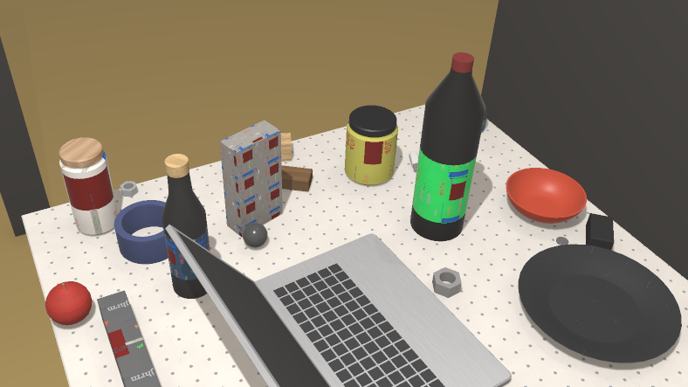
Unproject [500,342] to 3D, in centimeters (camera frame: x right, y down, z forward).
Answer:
(22.0, 20.8, 99.4)

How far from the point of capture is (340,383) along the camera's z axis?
914 millimetres

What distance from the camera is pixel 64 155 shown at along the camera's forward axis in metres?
1.041

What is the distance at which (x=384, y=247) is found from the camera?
1.116m

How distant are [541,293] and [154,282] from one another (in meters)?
0.581

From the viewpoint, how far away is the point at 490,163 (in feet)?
4.332

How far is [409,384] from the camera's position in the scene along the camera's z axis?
0.917 metres

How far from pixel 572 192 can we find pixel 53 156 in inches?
83.61

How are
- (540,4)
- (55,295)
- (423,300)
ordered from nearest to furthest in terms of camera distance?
(55,295) < (423,300) < (540,4)

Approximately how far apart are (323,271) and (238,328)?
1.021 ft

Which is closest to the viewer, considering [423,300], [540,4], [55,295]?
[55,295]

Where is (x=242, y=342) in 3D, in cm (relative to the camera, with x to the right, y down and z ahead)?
(-10.9, 16.1, 75.6)

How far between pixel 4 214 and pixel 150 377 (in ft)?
6.017

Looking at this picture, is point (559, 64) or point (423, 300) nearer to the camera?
point (423, 300)

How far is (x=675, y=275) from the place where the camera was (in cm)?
111.1

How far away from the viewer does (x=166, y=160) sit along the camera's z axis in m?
0.909

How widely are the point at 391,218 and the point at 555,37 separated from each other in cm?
47.3

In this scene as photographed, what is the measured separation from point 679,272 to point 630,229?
4.43 inches

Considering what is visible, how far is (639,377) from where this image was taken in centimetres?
95.7

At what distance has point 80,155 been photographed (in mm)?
1041

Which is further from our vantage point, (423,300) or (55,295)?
(423,300)

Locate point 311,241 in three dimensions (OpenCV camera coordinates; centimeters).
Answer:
(-5.3, 7.8, 113.7)
